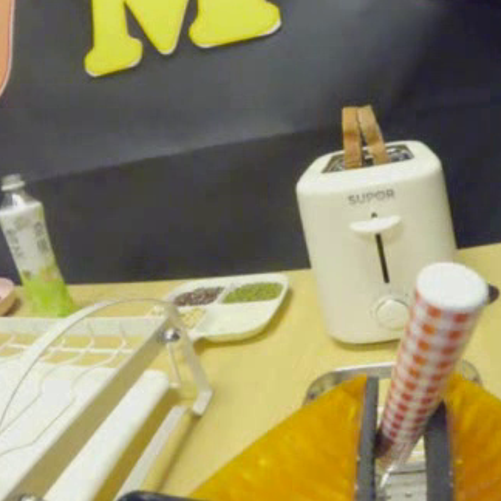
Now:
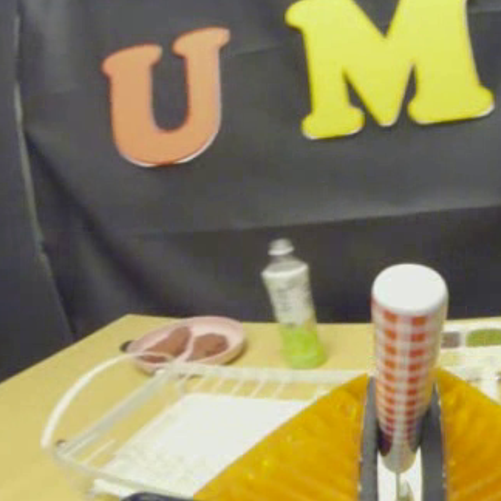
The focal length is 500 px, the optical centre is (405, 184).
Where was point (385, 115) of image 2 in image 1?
[165, 42]
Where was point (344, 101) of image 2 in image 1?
[123, 31]
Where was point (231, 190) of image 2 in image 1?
[21, 141]
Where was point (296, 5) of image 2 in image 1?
out of view
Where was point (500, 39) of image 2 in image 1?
out of view
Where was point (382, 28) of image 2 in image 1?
out of view
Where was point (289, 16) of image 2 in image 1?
out of view
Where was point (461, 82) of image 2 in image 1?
out of view
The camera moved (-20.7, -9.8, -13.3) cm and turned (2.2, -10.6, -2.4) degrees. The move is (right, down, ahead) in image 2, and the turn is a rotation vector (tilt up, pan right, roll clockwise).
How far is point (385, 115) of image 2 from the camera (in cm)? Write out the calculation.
Same point in image 1: (165, 42)
Lens distortion: too large to triangulate
Depth by eye ≈ 88.8 cm
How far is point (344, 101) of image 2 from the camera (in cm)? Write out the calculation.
Same point in image 1: (123, 31)
Lens distortion: too large to triangulate
Depth by eye ≈ 89.6 cm
